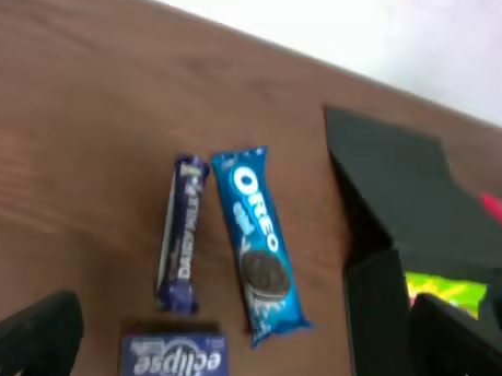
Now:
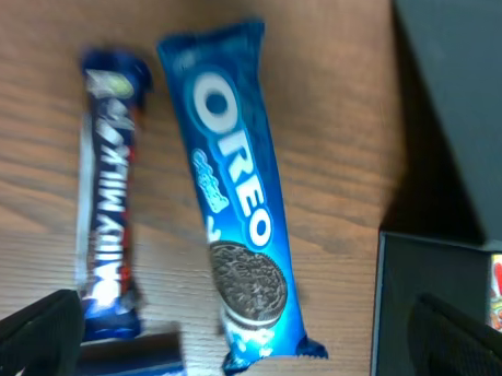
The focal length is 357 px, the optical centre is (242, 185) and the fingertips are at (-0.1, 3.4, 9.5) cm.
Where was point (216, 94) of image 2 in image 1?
[246, 176]
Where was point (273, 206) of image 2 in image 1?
[278, 233]
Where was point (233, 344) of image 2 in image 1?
[259, 316]
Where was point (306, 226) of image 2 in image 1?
[297, 266]
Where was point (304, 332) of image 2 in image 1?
[302, 312]
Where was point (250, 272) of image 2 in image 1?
[269, 265]
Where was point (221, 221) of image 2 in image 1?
[251, 238]
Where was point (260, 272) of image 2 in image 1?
[274, 266]
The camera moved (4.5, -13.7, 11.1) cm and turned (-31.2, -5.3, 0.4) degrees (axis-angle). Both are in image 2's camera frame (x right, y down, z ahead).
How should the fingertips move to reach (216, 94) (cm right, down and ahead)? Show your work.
In image 1: (246, 176)
Lens distortion: small
With the camera's turn undone = (246, 176) rotated by (31.2, 5.3, -0.4) degrees = (283, -45)
Disparity in y = -45 - 94 = -139 px
Pixels from centre = -45 - 185 = -230 px
Depth = (focal length × move down - pixels from centre × move ahead) / disparity = (357 × (-13.7) - (-230) × 11.1) / (-139) = (-4890.9 - (-2553)) / (-139) = -2337.9 / (-139) = 16.8 cm
Right of the camera = (x - centre x) × depth / focal length = (216 - 242) × 16.8 / 357 = -1.2 cm
Down from the camera = (y - centre y) × depth / focal length = (94 - 185) × 16.8 / 357 = -4.3 cm
From the fingertips = (right, down, depth) - fingertips = (-1.2, -4.3, 16.8) - (-0.1, 3.4, 9.5) = (-1.1, -7.7, 7.3) cm
Between the fingers? no
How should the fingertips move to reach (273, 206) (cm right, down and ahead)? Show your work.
In image 1: (278, 233)
Lens distortion: small
With the camera's turn undone = (278, 233) rotated by (31.2, 5.3, -0.4) degrees = (317, 28)
Disparity in y = 28 - 206 = -178 px
Pixels from centre = 28 - 185 = -157 px
Depth = (focal length × move down - pixels from centre × move ahead) / disparity = (357 × (-13.7) - (-157) × 11.1) / (-178) = (-4890.9 - (-1742.7)) / (-178) = -3148.2 / (-178) = 17.7 cm
Right of the camera = (x - centre x) × depth / focal length = (273 - 242) × 17.7 / 357 = 1.5 cm
Down from the camera = (y - centre y) × depth / focal length = (206 - 185) × 17.7 / 357 = 1.0 cm
From the fingertips = (right, down, depth) - fingertips = (1.5, 1.0, 17.7) - (-0.1, 3.4, 9.5) = (1.6, -2.4, 8.2) cm
Between the fingers? no
